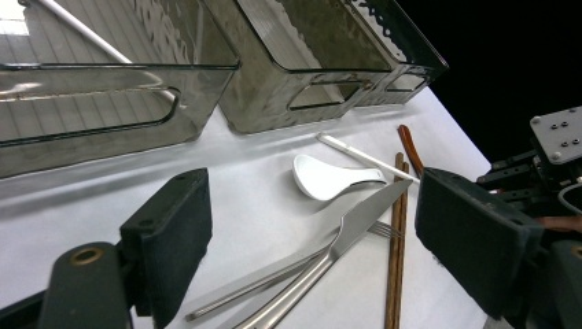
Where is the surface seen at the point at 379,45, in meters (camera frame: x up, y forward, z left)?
(0.122, 0.304, -0.091)

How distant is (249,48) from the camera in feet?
0.668

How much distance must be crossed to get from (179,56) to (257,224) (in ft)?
0.449

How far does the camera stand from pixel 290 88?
0.215m

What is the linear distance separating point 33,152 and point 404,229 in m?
0.285

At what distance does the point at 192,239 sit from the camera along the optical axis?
83 millimetres

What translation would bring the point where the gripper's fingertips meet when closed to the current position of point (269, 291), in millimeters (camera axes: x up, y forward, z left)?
(-74, 78, 23)

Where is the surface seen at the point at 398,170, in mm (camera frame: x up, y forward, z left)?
(-6, 334, -121)

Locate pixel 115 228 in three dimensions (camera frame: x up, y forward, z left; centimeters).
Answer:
(-3.5, 16.4, 9.7)

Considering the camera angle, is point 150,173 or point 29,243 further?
point 150,173

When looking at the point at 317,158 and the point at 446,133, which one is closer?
the point at 317,158

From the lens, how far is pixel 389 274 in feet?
0.830

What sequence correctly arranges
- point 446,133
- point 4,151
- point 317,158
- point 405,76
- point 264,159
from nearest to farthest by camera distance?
point 4,151, point 264,159, point 317,158, point 405,76, point 446,133

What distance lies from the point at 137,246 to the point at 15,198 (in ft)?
0.439

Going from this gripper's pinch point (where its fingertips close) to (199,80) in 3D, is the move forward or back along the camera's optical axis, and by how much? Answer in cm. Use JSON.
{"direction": "forward", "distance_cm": 4.8}

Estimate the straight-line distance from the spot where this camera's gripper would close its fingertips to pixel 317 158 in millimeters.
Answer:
172

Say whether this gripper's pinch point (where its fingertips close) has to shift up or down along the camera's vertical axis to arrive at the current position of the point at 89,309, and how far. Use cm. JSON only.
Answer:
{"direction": "down", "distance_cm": 1.6}

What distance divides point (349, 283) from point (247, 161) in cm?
12.3

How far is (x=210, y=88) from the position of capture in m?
0.174

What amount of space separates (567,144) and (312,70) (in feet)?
0.780

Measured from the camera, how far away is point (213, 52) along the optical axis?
191mm

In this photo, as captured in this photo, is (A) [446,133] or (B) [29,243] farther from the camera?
(A) [446,133]

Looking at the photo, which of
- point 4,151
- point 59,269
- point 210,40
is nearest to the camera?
point 59,269

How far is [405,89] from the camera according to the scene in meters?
0.398

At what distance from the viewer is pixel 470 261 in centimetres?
7.7

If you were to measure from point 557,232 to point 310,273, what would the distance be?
24.1 cm

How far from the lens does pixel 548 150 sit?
0.884ft
